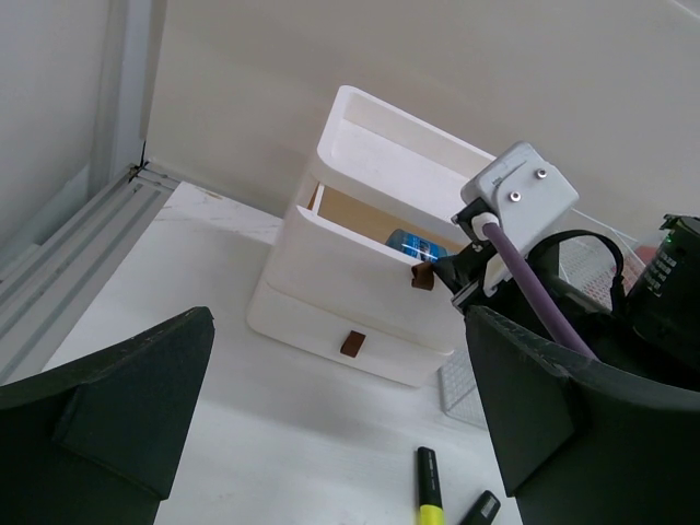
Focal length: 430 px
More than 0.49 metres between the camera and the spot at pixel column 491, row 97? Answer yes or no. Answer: Yes.
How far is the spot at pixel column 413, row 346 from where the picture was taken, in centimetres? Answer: 55.1 centimetres.
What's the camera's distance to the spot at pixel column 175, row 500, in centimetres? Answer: 37.6 centimetres.
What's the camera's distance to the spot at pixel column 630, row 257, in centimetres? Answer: 73.5 centimetres.
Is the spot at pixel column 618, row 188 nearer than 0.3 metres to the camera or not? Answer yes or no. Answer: No.
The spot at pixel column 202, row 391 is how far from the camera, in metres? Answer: 0.464 metres.
